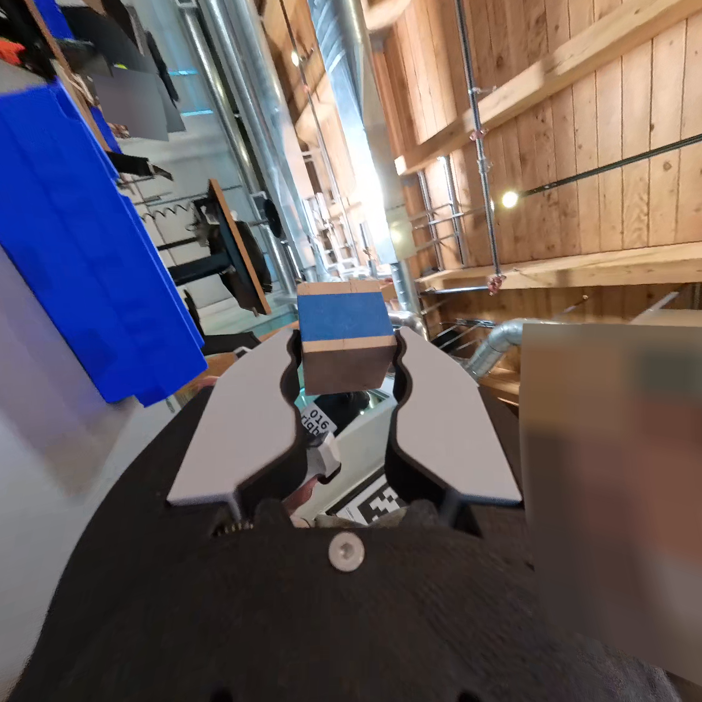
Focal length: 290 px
**Question:** What distance separates the blue bin @ <87, 247> from the camera in meters? Reply in plain English.
**Answer:** 0.28 m from the camera.

**Question:** Tell me the distance from the camera to the wooden cube @ <344, 338>. Give it in meters. Reply in plain English.
**Answer:** It's about 0.12 m away.

**Question:** distance the blue bin @ <87, 247> and the wooden cube @ <344, 338>
Give it in meters. Reply in plain English.
**Answer:** Around 0.30 m.

**Question:** If you stretched a string from pixel <437, 245> straight to pixel <411, 287>, how long would it be in meters? Reply in plain English.
**Answer:** They're about 0.79 m apart.

**Question:** Which is farther away in this picture, pixel <411, 287> or pixel <588, 133>? Reply in plain English.
**Answer:** Pixel <411, 287>, by depth.

**Question:** Camera distance of pixel <503, 268> in meters? Reply in plain English.
**Answer:** It's 2.67 m away.

**Question:** Estimate the distance between the camera and pixel <462, 230>. Give it in meters. Reply in plain English.
**Answer:** Roughly 3.09 m.

